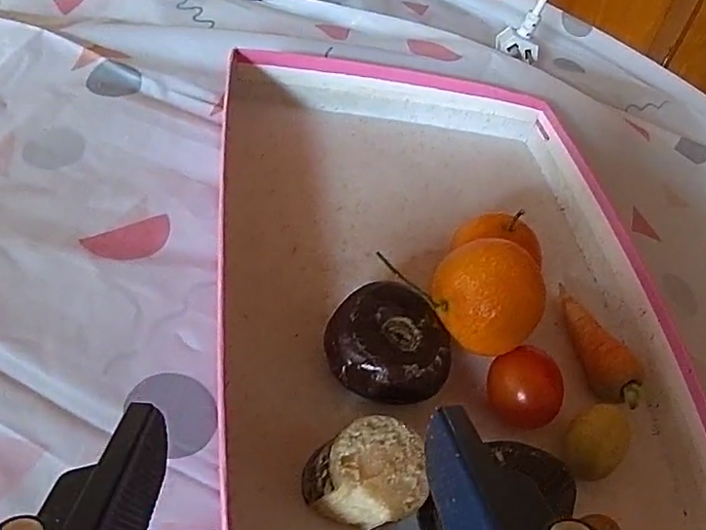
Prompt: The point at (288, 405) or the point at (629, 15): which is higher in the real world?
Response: point at (629, 15)

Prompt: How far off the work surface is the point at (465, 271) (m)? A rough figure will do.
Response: 0.04

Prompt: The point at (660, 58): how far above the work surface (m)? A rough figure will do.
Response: 0.02

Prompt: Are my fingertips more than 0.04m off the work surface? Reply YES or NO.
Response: YES

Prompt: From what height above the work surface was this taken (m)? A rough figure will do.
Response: 0.18

